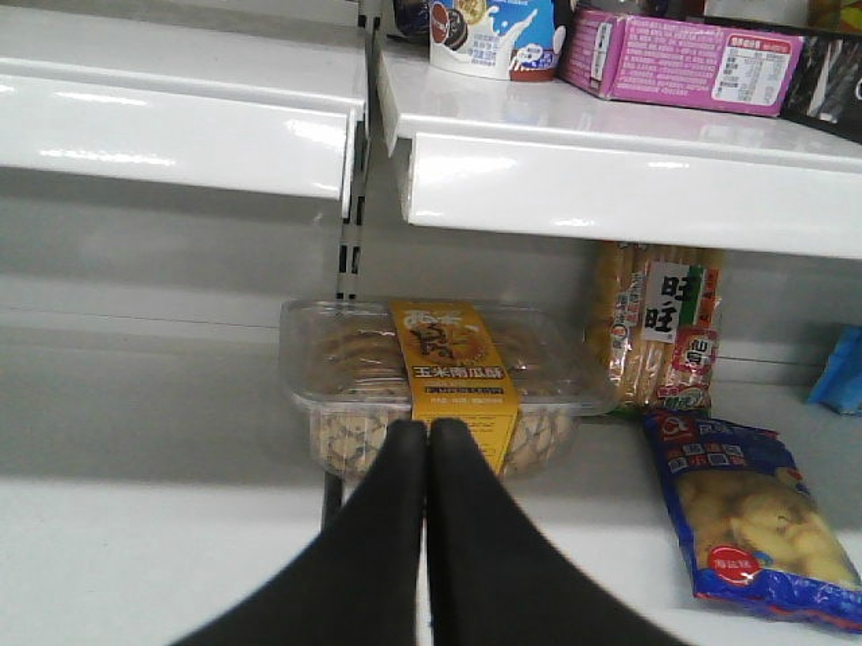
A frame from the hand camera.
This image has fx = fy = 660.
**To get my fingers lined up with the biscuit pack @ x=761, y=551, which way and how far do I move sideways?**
21.5 cm right

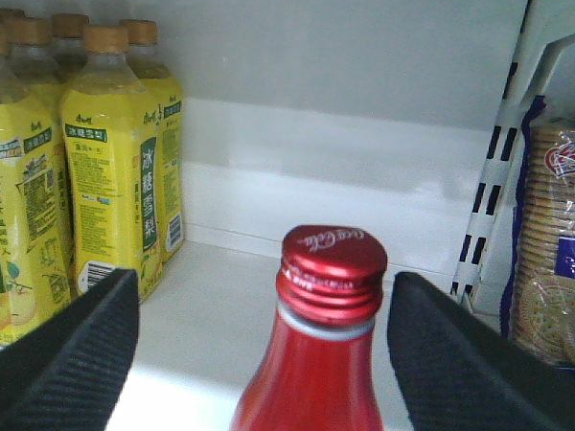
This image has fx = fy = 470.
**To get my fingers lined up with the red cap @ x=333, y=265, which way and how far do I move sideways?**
1.6 cm right

